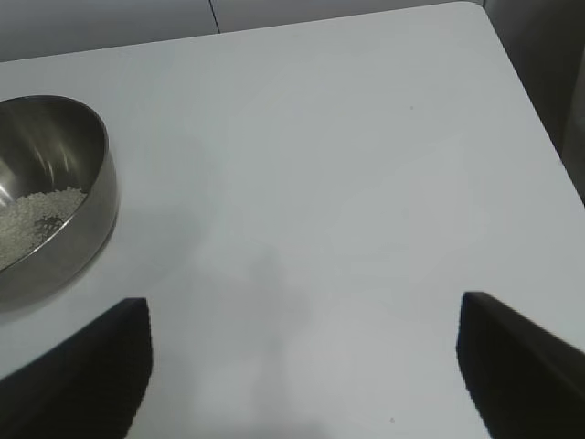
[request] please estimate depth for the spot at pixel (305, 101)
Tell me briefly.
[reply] Looks like 52.8 cm.
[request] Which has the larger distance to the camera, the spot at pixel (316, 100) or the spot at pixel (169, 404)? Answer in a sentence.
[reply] I think the spot at pixel (316, 100).
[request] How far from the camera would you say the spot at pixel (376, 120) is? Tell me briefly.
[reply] About 49.5 cm.
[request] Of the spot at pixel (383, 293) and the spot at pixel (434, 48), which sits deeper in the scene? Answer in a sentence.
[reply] The spot at pixel (434, 48) is more distant.
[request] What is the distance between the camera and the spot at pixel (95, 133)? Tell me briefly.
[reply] Maybe 43.5 cm.
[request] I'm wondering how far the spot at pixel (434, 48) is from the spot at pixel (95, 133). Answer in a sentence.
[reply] They're about 38.7 cm apart.
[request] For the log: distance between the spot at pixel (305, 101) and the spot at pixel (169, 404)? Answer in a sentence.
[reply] My estimate is 33.9 cm.
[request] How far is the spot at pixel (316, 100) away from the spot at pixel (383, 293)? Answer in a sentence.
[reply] It comes to 25.0 cm.
